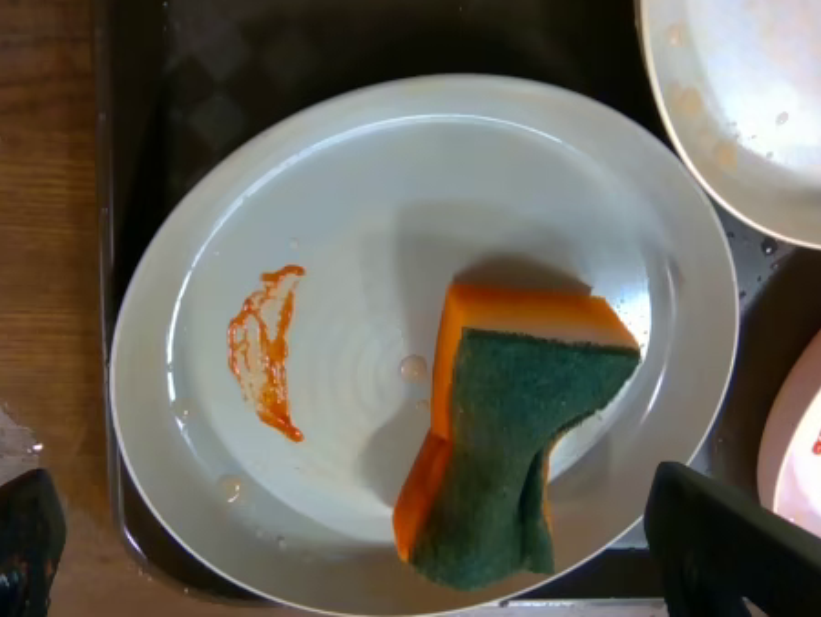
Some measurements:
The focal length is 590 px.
Operator: Please find the distance between the sponge at pixel 537,358 and the gripper's fingertips.
a) 8cm
b) 4cm
Robot: a
Operator: Where does the plate at pixel 436,179 sit, left or right, with respect to the gripper?
a) left
b) right
Robot: b
Operator: How far ahead of the fingertips, in the direction they point, is the plate at pixel 436,179?
a) 7cm
b) 14cm
c) 10cm
Robot: c
